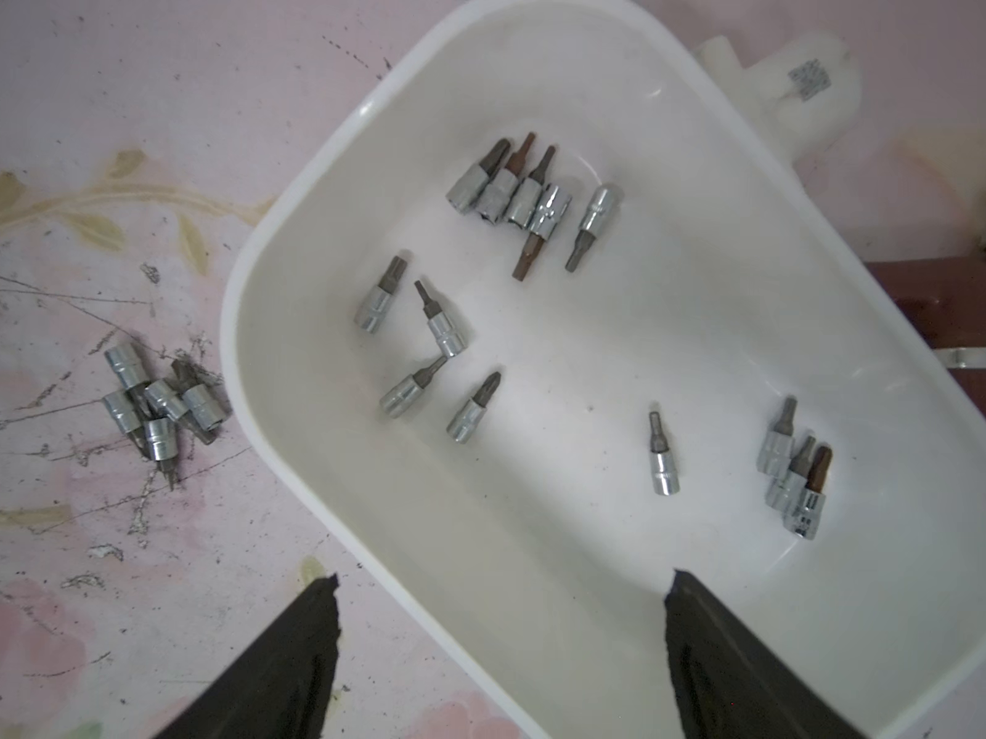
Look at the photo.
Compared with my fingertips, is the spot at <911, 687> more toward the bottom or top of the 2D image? The spot at <911, 687> is closer to the bottom edge than the fingertips.
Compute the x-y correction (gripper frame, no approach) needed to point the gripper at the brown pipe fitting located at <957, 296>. Aligning the claw with the brown pipe fitting located at <957, 296> in the gripper's frame takes 17.7 centimetres right and 3.7 centimetres up.
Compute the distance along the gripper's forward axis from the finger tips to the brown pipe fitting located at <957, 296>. 9.3 centimetres along the approach axis.
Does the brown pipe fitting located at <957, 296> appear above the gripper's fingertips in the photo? Yes.
